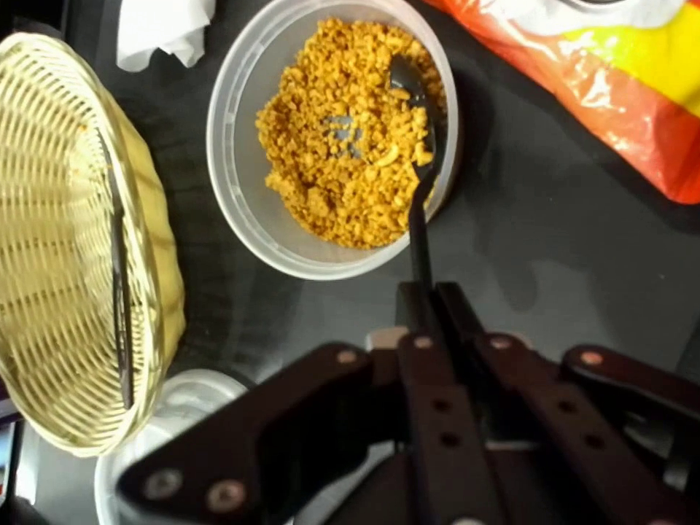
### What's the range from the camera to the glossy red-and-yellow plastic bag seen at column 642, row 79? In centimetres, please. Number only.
15.9

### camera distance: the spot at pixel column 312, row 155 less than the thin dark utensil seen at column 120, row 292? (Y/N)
Y

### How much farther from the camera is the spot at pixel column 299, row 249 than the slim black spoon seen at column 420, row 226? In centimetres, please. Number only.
4.6

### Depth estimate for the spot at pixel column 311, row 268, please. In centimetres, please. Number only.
21.8

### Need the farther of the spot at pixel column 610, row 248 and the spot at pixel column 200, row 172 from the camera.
spot at pixel column 200, row 172

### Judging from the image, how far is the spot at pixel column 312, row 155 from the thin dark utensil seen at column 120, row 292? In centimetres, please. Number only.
15.2

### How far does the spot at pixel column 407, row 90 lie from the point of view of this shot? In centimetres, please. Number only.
20.7

